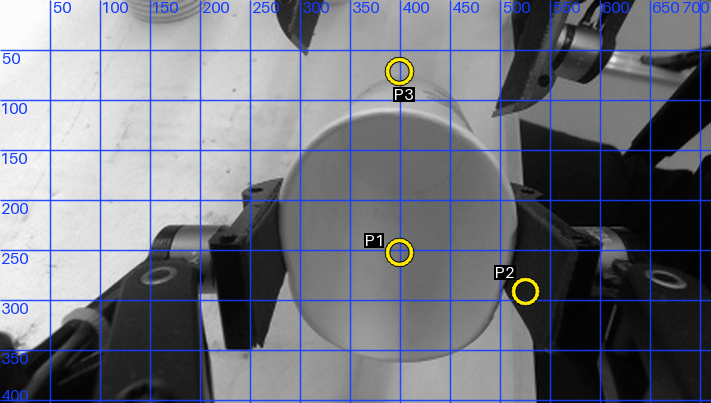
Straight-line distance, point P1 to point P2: 5.2 cm.
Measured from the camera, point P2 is 8.6 cm away.
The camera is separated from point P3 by 28.0 cm.
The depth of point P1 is 13.2 cm.
